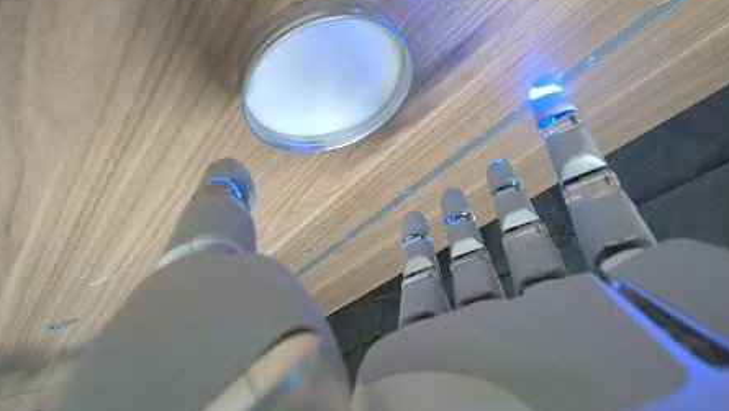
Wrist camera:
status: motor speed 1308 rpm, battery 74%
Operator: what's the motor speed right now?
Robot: the motor speed is 1308 rpm.
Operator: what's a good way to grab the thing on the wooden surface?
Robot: pinch it gently by opposite sides of its rim.
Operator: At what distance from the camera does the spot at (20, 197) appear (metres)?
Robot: About 0.185 m.
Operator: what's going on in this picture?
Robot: a pale robotic hand with blue light on its fingers is reaching over a wood-grain surface toward a round, white object with a silvery rim.
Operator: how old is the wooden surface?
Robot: can't tell from a photo
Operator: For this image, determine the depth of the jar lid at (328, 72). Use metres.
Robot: About 0.167 m.
